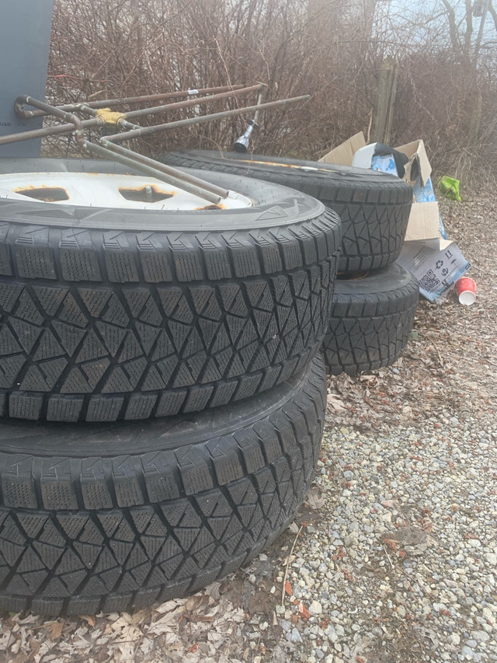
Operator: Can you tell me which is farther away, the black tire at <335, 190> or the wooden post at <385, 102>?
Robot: The wooden post.
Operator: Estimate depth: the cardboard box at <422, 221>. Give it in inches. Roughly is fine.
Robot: 90 inches.
